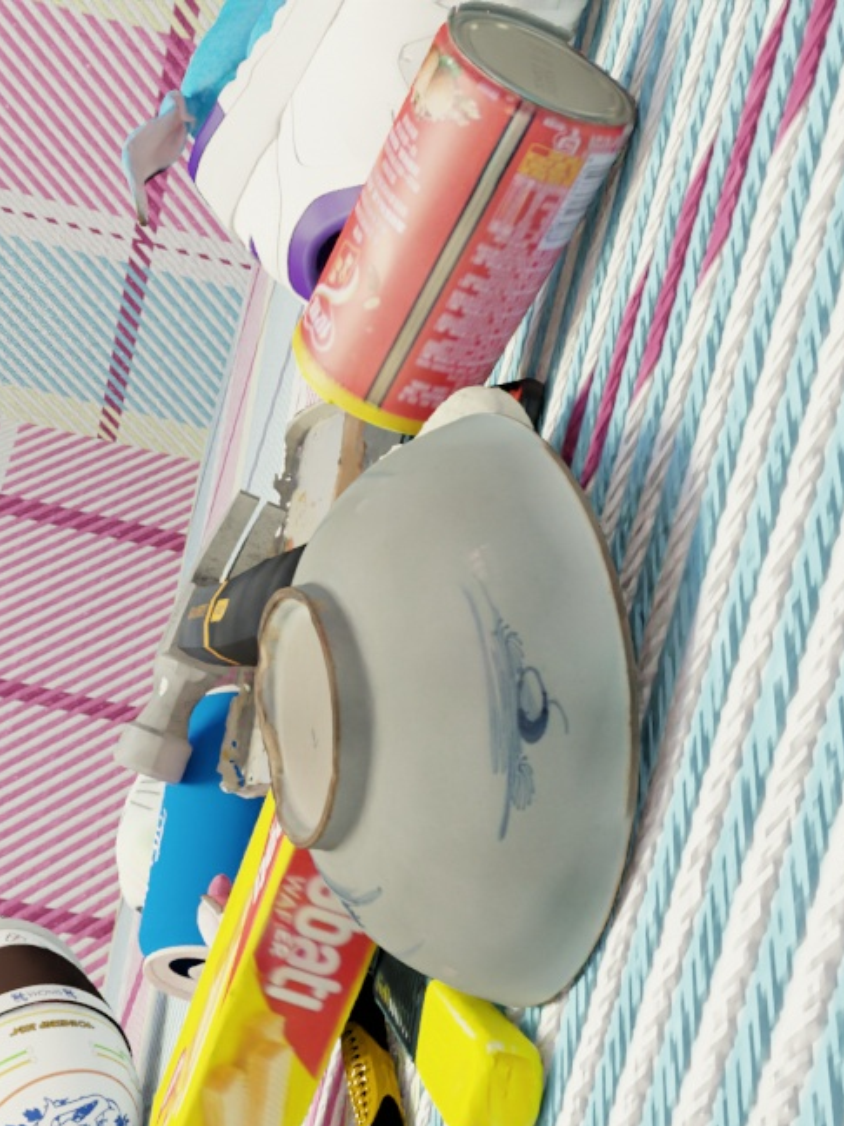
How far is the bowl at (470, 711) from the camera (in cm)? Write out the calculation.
Edges: (470, 415), (470, 995)
Real size ≈ 14.7 cm
Apparent size = 995 - 415 = 580 px
Focal length ≈ 1600 px
Distance = focal length * real size / apparent size = 1600 * 14.7 / 580 = 40.6 cm
